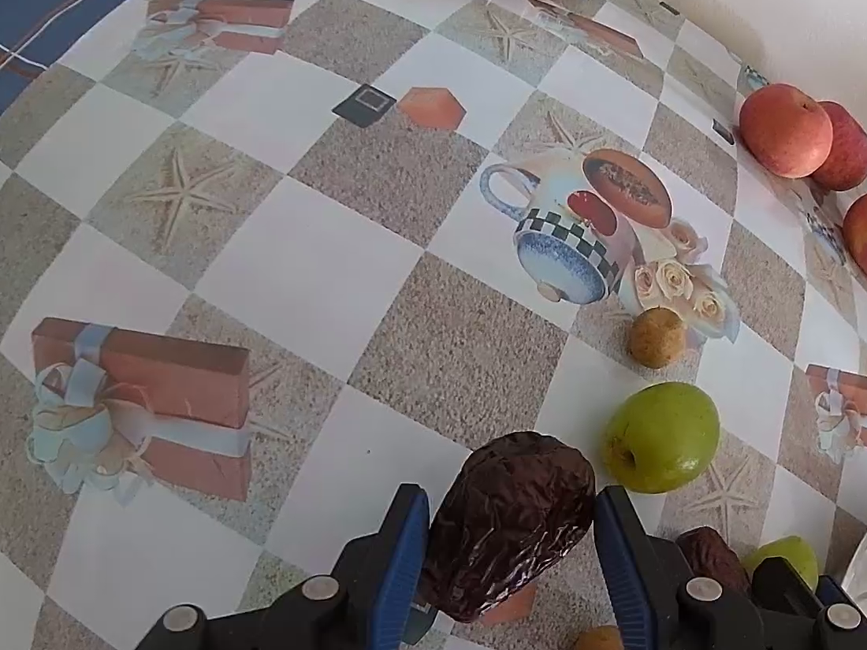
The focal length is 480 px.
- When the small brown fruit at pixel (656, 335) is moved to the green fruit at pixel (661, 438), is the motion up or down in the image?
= down
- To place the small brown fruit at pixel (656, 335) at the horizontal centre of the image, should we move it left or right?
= left
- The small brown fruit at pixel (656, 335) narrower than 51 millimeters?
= yes
